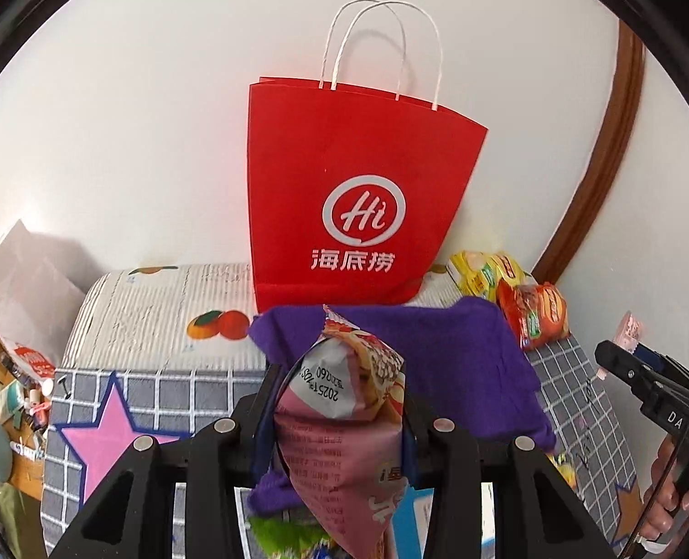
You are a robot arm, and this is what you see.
what is distance between the bed at 156,304 and the purple cloth at 465,349
Report lengths in inches. 17.1
what is distance between the pink snack packet at 338,440 and the red paper bag at 355,185
Report lengths in inches. 8.7
what is distance between the point at 290,225 and the point at 235,312
Report lengths in inches. 5.9
what is distance between the point at 467,89 and the point at 335,512
Report lengths in inches. 17.9
what is distance between the point at 471,361 and the point at 156,113
Report lengths in inches. 20.4
